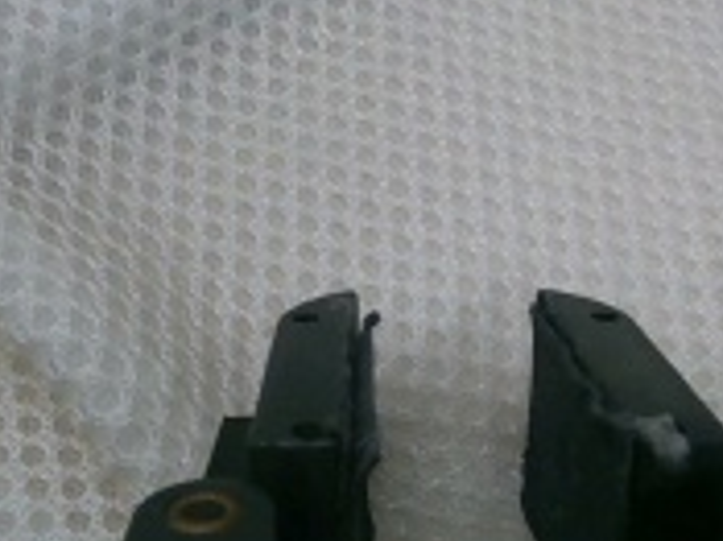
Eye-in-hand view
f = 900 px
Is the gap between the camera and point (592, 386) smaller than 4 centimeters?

No.

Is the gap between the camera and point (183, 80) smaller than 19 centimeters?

Yes.

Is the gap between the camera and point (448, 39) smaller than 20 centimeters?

Yes.

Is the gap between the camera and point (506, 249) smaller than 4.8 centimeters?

No.

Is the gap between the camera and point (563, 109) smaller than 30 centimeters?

Yes.

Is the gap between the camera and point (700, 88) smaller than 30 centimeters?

Yes.

